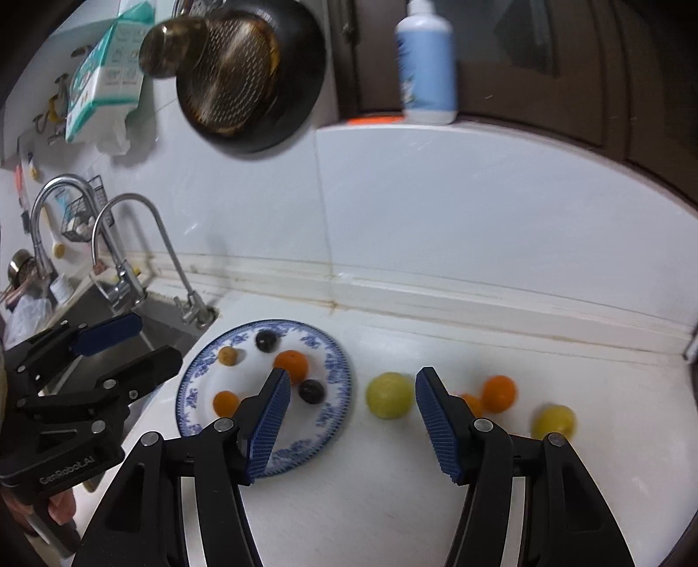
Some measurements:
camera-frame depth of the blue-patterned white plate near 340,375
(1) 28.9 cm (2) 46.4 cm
1
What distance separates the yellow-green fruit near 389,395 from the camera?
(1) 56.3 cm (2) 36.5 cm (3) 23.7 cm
3
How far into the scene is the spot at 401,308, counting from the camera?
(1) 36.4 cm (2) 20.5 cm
1
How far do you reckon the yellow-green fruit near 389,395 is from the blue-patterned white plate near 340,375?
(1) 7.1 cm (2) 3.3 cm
1
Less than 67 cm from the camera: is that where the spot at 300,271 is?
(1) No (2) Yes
2
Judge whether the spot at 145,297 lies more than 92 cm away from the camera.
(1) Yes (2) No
2
